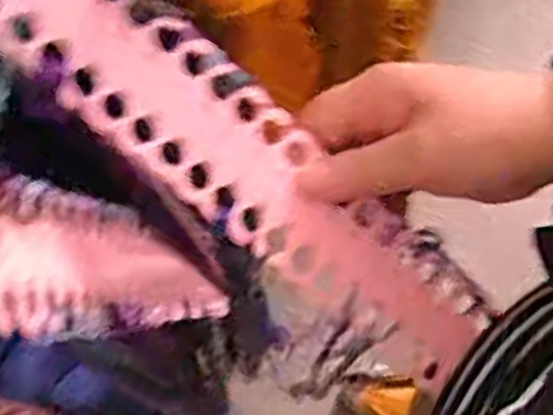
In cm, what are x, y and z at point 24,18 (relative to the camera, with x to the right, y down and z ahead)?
(-9.8, -7.4, 30.5)

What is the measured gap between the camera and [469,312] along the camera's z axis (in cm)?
41.7

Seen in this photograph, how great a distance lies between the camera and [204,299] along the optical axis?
503mm

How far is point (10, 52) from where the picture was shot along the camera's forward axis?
30.3cm

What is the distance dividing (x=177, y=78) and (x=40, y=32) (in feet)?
0.198

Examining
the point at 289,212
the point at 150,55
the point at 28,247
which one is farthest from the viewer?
the point at 289,212

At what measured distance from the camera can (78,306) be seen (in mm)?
333

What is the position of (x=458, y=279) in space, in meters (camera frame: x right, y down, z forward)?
(0.092, 0.036, 0.415)

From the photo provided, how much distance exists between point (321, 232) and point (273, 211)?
0.088ft

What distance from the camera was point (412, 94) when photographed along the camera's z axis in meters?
0.352

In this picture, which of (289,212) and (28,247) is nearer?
(28,247)

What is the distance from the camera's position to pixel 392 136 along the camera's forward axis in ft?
1.167

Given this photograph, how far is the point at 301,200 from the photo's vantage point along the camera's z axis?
36.8 cm

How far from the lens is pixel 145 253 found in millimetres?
427

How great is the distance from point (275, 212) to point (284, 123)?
41 millimetres

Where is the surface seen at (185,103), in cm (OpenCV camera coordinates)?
(-3.9, -4.5, 34.0)

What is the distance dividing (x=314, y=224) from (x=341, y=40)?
0.234 meters

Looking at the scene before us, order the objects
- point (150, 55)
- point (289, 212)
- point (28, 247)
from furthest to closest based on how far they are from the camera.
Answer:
point (289, 212), point (150, 55), point (28, 247)

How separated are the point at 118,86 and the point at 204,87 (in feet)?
0.127

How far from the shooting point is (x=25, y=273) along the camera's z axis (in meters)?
0.296

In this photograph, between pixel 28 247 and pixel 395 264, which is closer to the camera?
pixel 28 247
